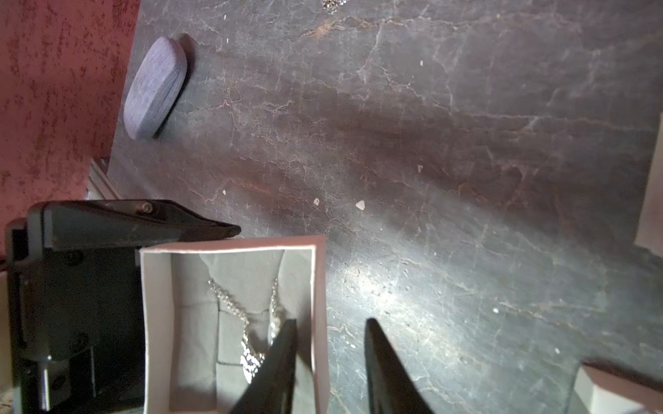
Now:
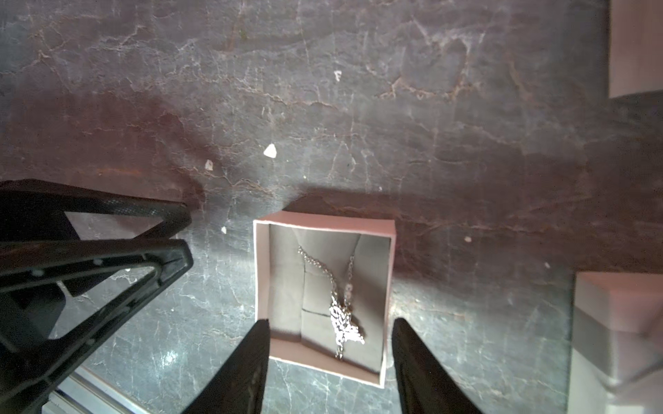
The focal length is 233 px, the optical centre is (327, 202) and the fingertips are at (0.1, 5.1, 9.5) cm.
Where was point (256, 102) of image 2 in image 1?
[357, 170]
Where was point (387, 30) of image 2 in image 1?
[463, 148]
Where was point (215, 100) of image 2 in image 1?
[330, 161]
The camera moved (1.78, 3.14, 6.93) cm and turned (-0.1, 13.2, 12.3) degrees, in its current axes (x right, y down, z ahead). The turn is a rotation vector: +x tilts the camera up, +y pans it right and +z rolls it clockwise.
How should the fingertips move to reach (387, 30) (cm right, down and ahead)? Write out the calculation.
In image 1: (463, 148)
Lens distortion: small
With the camera's turn undone = (463, 148) rotated by (0.1, -13.2, -12.3) degrees = (386, 133)
Parallax in y = 133 - 30 = 103 px
Pixels from centre = 133 - 202 = -69 px
Depth = (focal length * move down - pixels from centre * move ahead) / parallax = (233 * 3.14 - (-69) * 6.93) / 103 = (731.62 - (-478.17)) / 103 = 1209.79 / 103 = 11.7 cm
Right of the camera ≈ 3.0 cm
Down from the camera ≈ -8.1 cm
From the fingertips = (right, down, depth) - fingertips = (3.0, -8.1, 11.7) - (0.1, 5.1, 9.5) = (2.9, -13.2, 2.2) cm
Would the fingertips close on that exact spot? no
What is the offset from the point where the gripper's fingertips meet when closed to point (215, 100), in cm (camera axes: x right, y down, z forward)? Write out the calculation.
In image 1: (330, 161)
Lens distortion: small
With the camera's turn undone = (330, 161) rotated by (0.1, -13.2, -12.3) degrees = (267, 166)
Parallax in y = 166 - 100 = 66 px
Pixels from centre = 166 - 202 = -36 px
Depth = (focal length * move down - pixels from centre * move ahead) / parallax = (233 * 3.14 - (-36) * 6.93) / 66 = (731.62 - (-249.48)) / 66 = 981.1 / 66 = 14.9 cm
Right of the camera ≈ -7.1 cm
Down from the camera ≈ -6.1 cm
From the fingertips = (right, down, depth) - fingertips = (-7.1, -6.1, 14.9) - (0.1, 5.1, 9.5) = (-7.2, -11.2, 5.4) cm
Would the fingertips close on that exact spot? no
